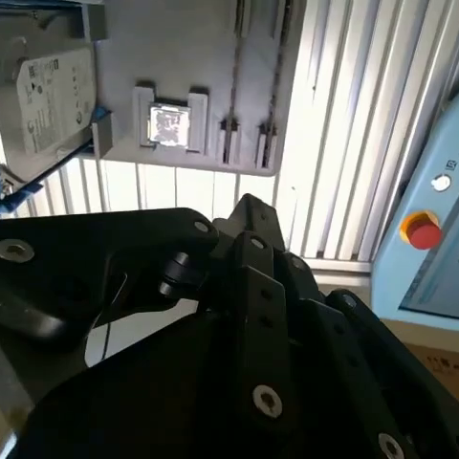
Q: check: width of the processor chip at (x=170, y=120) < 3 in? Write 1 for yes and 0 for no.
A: 1
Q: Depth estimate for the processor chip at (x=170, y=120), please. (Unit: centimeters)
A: The range from the camera to the processor chip at (x=170, y=120) is 33.6 cm.
